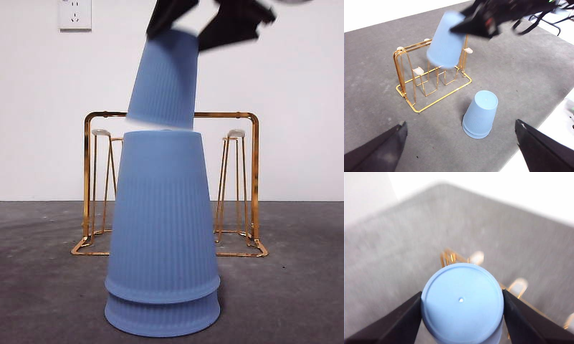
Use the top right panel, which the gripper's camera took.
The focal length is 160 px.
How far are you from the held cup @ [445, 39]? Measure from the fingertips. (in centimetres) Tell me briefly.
Something like 22.3 cm.
